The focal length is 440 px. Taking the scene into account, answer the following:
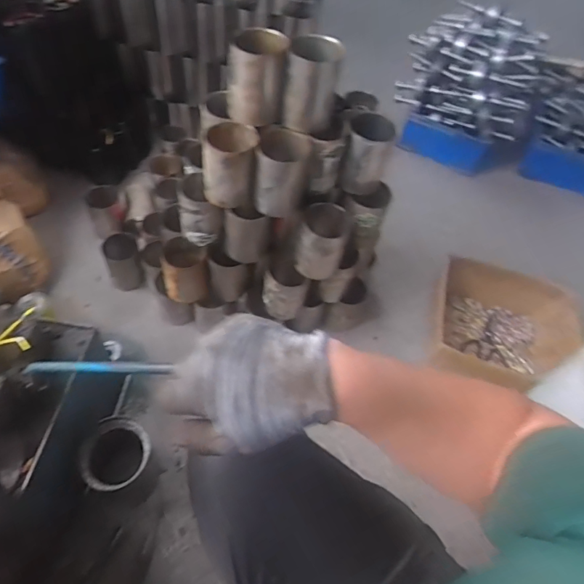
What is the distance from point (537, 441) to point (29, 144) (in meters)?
1.358

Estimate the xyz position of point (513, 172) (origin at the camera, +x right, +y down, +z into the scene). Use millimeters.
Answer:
(785, -430, 1601)

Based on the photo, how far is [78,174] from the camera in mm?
1268

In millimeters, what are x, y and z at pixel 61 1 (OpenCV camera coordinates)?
(-605, -760, 1049)

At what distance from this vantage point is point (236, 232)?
85.0 cm

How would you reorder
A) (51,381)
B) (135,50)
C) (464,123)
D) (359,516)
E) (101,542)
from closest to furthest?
(359,516) → (51,381) → (101,542) → (135,50) → (464,123)

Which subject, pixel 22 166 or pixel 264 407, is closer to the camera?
pixel 264 407

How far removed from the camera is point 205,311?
0.993 metres

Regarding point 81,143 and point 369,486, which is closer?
point 369,486

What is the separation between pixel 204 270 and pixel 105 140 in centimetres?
64.1

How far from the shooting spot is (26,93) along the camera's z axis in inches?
42.32

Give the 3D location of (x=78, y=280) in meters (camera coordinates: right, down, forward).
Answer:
(-0.591, -0.034, 1.171)

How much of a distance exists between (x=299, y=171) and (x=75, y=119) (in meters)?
0.767

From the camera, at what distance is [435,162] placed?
63.14 inches

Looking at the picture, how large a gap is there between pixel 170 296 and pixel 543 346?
3.009 ft

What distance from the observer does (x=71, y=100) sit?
43.92 inches

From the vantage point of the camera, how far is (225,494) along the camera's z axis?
499 mm

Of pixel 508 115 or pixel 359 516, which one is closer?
pixel 359 516

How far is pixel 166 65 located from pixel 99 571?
1289 millimetres

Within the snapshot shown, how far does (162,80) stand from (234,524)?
1289 mm

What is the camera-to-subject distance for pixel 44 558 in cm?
77.2

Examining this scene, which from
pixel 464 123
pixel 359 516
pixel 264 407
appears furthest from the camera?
pixel 464 123

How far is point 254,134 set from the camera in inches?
29.65
